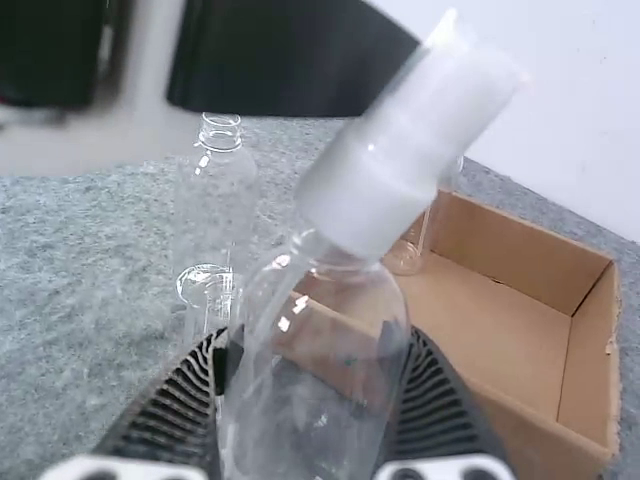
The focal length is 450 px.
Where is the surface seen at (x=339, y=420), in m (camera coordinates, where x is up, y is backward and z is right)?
(-0.042, -0.105, 0.002)

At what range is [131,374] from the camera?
0.748 ft

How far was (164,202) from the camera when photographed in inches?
12.89

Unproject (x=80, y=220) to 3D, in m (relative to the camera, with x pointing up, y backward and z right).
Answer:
(0.014, -0.302, -0.166)

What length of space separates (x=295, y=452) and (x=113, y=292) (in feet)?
0.641

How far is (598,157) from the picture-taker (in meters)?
0.450

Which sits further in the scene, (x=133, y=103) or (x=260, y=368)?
(x=260, y=368)

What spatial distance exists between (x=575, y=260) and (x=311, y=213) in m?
0.283

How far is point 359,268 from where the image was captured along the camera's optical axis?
0.301 feet

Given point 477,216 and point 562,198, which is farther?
point 562,198

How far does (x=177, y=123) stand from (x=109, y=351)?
0.203 meters

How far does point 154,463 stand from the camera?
79mm

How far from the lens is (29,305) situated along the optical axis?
24.6 centimetres

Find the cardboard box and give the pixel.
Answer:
(520, 290)

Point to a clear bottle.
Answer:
(311, 371)

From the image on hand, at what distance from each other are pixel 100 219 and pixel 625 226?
479 millimetres

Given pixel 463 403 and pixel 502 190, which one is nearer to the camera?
pixel 463 403

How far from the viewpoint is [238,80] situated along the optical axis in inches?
2.73

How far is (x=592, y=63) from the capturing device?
0.421m
